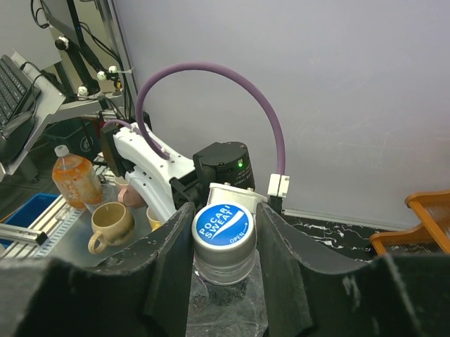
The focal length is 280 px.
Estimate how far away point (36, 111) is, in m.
0.534
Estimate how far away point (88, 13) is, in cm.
60.6
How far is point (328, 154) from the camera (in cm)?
69.8
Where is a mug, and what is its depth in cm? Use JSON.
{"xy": [113, 220], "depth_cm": 71.8}
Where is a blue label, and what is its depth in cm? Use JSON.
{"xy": [222, 225], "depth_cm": 12.6}
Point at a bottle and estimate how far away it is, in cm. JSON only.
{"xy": [74, 177], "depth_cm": 74.9}
